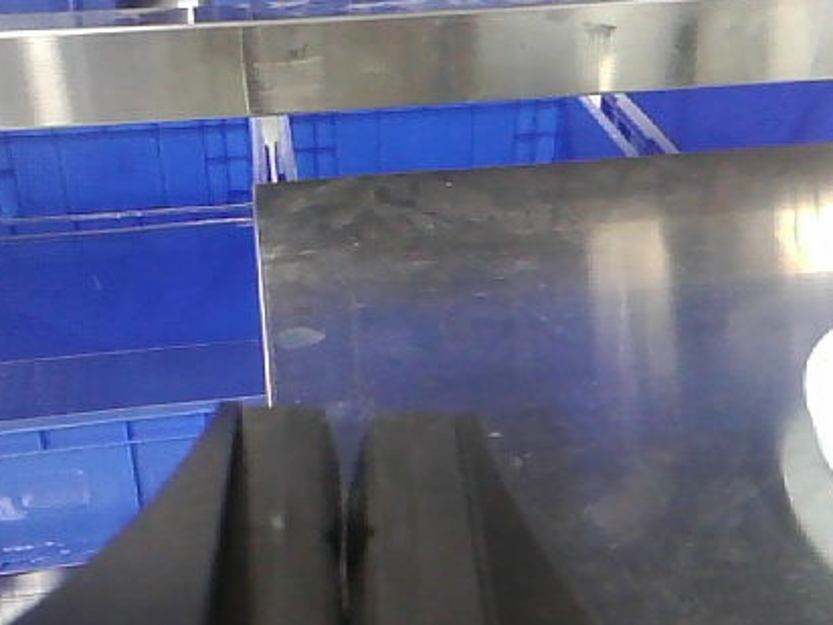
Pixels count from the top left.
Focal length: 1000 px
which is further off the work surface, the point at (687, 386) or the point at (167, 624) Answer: point at (167, 624)
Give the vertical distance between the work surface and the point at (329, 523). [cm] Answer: 20.9
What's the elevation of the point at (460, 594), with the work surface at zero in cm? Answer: 21.5
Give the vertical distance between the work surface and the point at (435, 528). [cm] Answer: 21.3
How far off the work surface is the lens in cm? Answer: 28.3
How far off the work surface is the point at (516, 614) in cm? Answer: 21.5
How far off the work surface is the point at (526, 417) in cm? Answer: 0.0
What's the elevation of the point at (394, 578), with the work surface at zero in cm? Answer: 21.4
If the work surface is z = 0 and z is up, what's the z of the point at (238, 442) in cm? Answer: 20.9
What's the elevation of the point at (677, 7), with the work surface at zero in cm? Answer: 9.4
